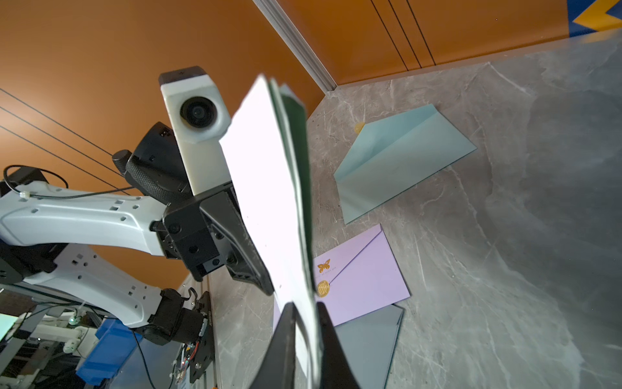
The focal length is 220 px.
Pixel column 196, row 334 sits 50.3 centimetres from the camera.
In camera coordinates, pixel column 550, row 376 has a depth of 16.7 centimetres.
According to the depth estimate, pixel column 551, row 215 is 21.4 centimetres from the camera.
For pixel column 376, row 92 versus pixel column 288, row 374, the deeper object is pixel column 376, row 92.
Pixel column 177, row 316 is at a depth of 48.6 centimetres.
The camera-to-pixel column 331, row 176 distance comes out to 51.2 centimetres.
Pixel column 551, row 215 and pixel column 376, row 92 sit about 44.6 centimetres from each other.
